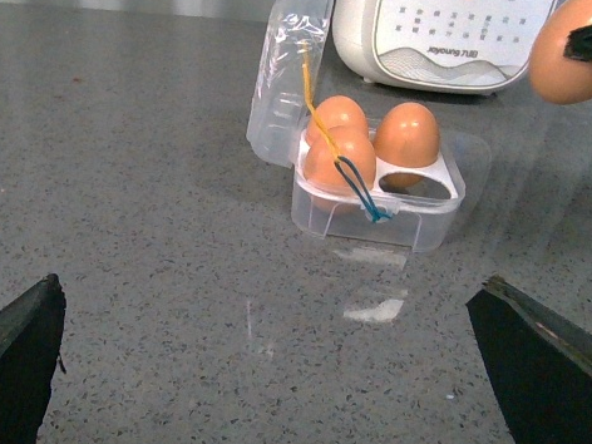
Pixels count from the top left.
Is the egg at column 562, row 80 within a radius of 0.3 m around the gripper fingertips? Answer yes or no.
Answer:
Yes
